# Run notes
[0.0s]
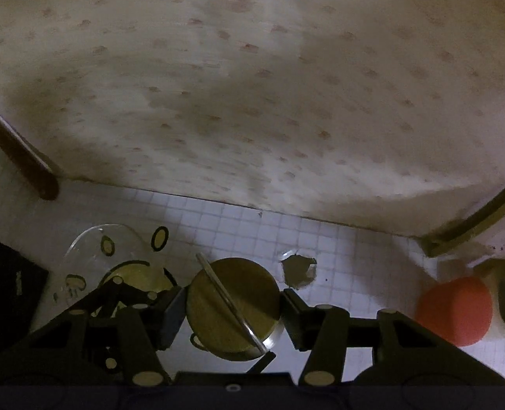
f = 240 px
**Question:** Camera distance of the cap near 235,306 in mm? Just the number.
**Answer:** 118

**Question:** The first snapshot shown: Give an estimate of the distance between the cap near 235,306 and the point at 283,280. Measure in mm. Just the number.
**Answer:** 181

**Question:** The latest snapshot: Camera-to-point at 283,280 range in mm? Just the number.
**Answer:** 289

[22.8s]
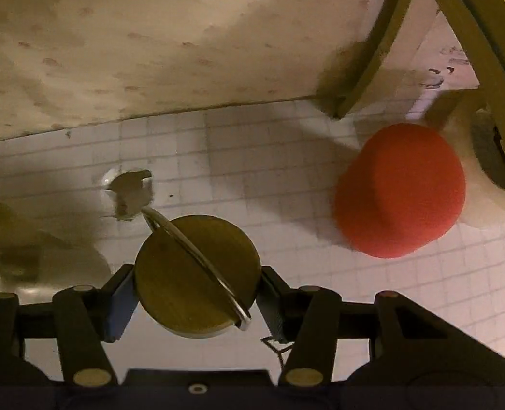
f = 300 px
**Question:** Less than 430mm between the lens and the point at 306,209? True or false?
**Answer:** True.

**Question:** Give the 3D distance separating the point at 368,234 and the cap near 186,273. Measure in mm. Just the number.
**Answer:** 125

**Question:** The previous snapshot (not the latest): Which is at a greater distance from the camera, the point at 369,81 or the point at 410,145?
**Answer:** point at 410,145

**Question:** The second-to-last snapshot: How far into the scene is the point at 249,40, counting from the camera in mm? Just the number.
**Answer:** 117

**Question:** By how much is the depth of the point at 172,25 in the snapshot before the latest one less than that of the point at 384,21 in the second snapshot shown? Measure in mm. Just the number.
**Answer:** 58

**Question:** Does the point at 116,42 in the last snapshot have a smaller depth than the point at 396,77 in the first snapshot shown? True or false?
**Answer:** False.

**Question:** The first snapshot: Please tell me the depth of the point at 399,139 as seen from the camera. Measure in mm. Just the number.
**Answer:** 160

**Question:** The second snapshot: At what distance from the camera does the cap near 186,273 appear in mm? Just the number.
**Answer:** 114

